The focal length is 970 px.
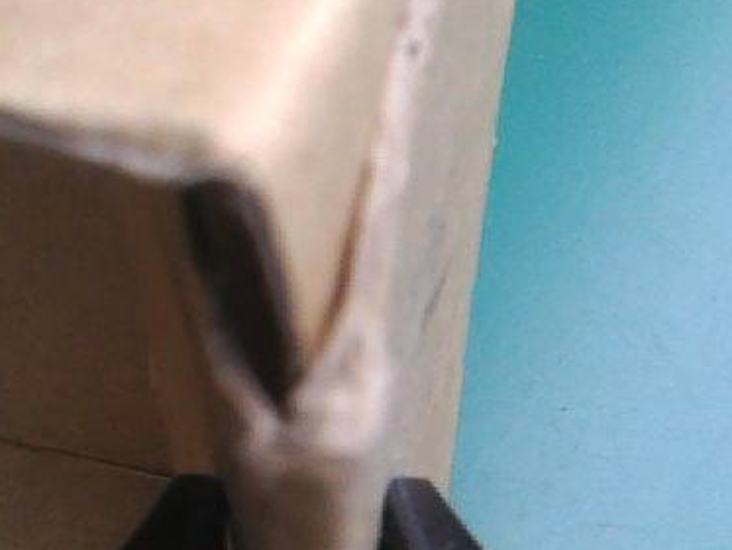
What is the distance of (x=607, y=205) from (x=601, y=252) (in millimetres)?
17

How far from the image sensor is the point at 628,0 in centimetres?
33.6

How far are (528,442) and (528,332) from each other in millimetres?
32

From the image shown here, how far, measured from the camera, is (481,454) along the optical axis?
0.255 meters

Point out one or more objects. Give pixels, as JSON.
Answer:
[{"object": "folded board", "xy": [301, 515]}]

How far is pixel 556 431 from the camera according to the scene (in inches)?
10.14

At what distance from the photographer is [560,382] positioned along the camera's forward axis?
0.868 feet

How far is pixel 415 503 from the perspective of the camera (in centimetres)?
11.0

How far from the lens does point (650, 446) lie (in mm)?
255

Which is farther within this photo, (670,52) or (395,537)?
(670,52)

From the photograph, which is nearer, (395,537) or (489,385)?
(395,537)

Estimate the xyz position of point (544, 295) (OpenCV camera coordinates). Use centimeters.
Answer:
(5.0, 0.6, 27.9)

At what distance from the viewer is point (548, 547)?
242 mm

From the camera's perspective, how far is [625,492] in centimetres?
24.9

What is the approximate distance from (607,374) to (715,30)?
5.15 inches

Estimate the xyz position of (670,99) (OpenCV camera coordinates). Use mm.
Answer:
(94, -55, 313)

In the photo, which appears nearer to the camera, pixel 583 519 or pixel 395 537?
pixel 395 537

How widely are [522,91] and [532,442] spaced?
12.0 cm
